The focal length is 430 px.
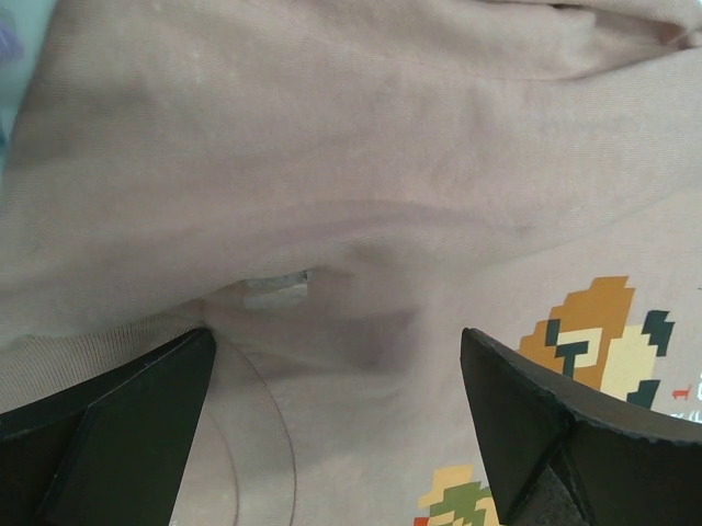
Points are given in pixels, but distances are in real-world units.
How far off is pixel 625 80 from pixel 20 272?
0.24m

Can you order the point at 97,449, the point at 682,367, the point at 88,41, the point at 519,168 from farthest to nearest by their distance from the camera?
the point at 682,367 → the point at 519,168 → the point at 88,41 → the point at 97,449

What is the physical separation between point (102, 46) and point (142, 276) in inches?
2.72

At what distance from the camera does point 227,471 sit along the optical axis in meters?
0.17

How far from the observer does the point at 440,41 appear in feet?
0.50

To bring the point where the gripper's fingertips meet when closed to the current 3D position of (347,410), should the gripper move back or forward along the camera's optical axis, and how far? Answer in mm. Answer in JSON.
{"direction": "forward", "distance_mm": 30}

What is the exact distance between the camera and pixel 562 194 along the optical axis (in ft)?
0.60

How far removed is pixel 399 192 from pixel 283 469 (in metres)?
0.12

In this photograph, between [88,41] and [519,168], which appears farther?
[519,168]

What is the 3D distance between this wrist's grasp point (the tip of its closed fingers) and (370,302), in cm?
2.6

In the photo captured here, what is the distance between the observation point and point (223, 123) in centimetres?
13.6

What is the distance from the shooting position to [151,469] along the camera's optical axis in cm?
10.3

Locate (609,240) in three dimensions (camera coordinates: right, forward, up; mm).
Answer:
(119, 200, 12)

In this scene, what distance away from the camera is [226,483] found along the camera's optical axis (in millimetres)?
169

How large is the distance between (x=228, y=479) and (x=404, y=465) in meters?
0.08

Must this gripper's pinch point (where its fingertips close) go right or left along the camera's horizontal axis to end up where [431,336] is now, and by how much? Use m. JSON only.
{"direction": "right", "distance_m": 0.039}

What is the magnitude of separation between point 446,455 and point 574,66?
0.588 feet

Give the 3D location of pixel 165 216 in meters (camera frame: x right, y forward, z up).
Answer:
(-0.062, 0.137, 0.016)

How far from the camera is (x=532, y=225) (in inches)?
7.23

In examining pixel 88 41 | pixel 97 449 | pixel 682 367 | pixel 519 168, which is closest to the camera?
pixel 97 449

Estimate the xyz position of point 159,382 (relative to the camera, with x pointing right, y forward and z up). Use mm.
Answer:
(-50, 107, -29)

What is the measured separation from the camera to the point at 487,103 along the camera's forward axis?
0.534ft

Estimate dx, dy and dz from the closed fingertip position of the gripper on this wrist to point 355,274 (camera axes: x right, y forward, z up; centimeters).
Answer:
(0.7, 1.5, 2.1)

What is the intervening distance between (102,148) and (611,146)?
19.8 cm

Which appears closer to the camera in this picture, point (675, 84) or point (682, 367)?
point (675, 84)

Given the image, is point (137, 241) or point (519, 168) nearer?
point (137, 241)

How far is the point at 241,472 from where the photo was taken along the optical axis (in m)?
0.17
